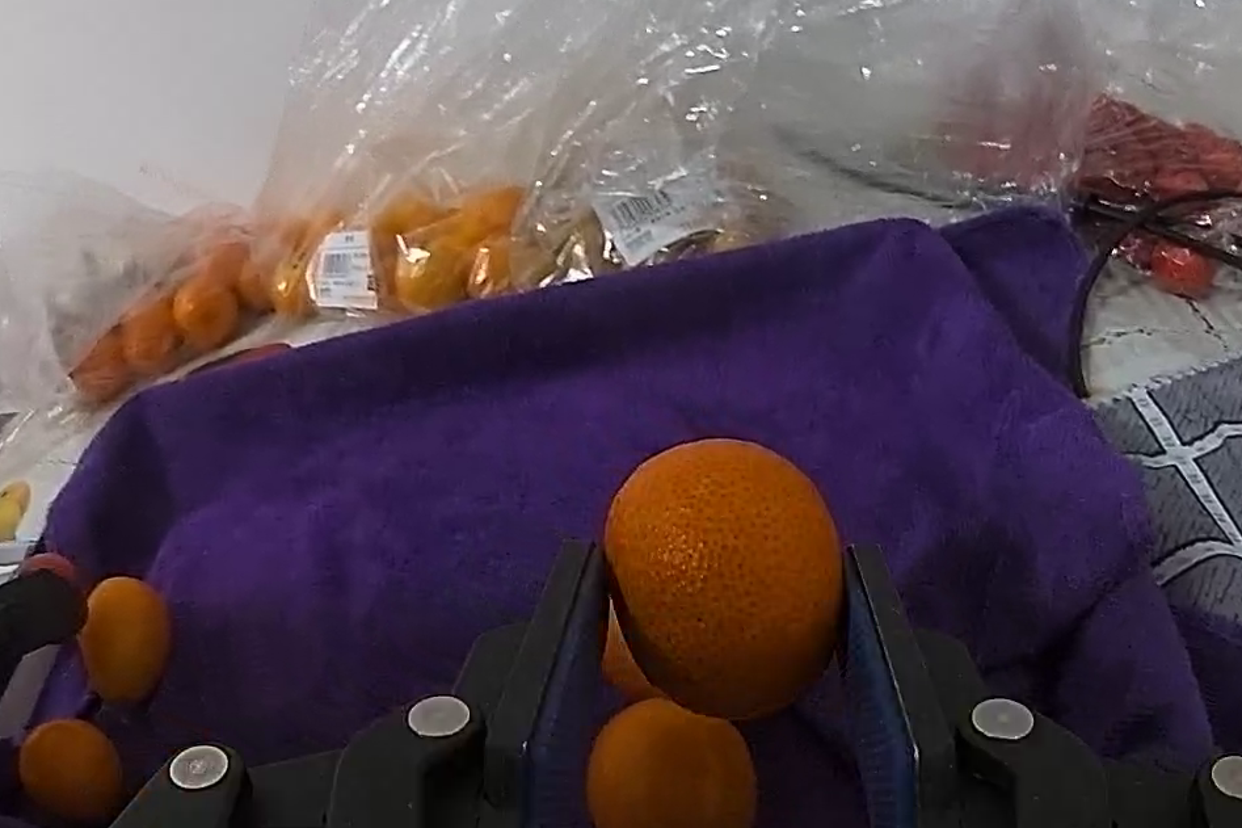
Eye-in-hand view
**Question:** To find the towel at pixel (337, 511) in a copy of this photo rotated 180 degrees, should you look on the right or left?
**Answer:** right

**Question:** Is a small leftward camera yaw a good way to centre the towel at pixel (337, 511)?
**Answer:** yes

